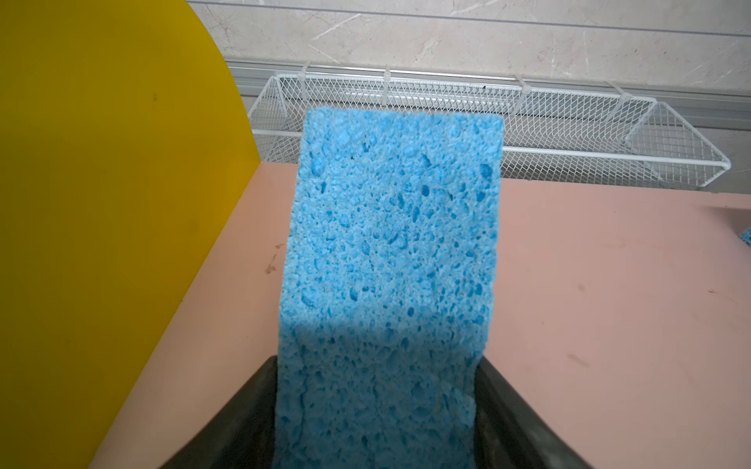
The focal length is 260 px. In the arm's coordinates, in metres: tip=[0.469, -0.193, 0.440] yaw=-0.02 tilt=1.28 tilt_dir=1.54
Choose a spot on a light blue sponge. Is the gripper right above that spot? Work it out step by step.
Light blue sponge: at (387, 305)
Spot straight below the gripper: (373, 374)
Error right in the picture ~ 0.002 m
Error up in the picture ~ 0.006 m
Picture right, in the arm's axes = (cos(yaw), sin(yaw)) = (cos(-0.02), sin(-0.02)) = (1.000, -0.020)
Picture up, in the arm's axes = (-sin(yaw), cos(yaw)) = (0.020, 1.000)
Move = error right * picture right + error up * picture up = 0.002 * (1.000, -0.020) + 0.006 * (0.020, 1.000) = (0.002, 0.006) m
Target = tip + move = (0.469, -0.193) + (0.002, 0.006) = (0.471, -0.187) m
Length of the move = sqrt(0.002**2 + 0.006**2) = 0.006 m
Lined up (within 0.02 m)? 0.006 < 0.02, so yes
